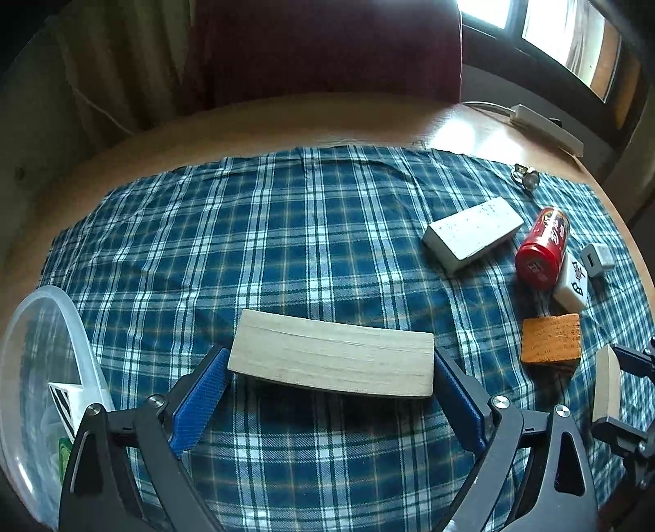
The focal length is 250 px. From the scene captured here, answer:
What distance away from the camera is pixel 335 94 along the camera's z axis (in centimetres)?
29.3

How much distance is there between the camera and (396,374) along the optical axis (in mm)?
96

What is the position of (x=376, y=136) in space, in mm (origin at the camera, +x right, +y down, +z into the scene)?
(49, -140, 220)

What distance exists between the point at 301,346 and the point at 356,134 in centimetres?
21.5

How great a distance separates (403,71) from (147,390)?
0.48 m

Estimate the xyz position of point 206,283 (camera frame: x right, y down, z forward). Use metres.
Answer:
(-0.070, 0.004, 0.134)

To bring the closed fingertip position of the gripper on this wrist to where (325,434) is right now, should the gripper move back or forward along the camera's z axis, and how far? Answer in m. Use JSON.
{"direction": "back", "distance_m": 0.033}

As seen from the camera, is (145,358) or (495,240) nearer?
(145,358)

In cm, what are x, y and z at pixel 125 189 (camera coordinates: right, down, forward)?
(-21.1, -9.2, 18.7)

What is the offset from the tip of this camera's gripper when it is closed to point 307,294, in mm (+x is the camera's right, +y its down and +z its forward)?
(-10, -26, 0)

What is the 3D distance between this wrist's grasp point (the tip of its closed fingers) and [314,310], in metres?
0.02

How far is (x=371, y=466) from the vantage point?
8.9cm

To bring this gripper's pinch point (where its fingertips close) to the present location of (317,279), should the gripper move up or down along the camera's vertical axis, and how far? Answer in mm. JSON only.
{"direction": "up", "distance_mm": 34}

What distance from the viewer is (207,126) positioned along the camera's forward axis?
0.24 metres

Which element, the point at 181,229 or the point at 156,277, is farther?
the point at 181,229

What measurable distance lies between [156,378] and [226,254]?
3.37 inches

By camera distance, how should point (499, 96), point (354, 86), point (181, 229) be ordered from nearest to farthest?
point (181, 229), point (354, 86), point (499, 96)

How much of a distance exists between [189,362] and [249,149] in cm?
19.0

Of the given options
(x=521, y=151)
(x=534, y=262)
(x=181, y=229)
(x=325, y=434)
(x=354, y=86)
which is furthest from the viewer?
(x=354, y=86)

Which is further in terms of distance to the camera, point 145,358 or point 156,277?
point 156,277

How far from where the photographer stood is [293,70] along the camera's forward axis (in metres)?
0.30

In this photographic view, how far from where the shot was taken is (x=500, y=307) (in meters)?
0.13

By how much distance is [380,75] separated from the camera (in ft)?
0.97

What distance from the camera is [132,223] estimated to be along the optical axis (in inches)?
6.32

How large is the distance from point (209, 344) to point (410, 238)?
0.13 metres

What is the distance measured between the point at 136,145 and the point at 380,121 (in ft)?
1.10

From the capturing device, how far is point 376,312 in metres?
0.13
